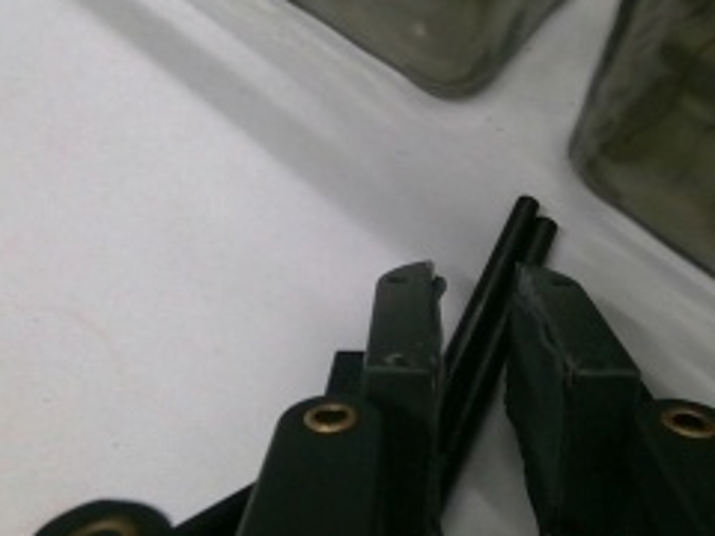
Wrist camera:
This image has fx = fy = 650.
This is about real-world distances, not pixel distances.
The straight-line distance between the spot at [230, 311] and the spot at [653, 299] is 8 cm.
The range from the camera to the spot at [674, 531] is 6 cm.
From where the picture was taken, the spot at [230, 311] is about 12 cm away.
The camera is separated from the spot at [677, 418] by 7 cm.
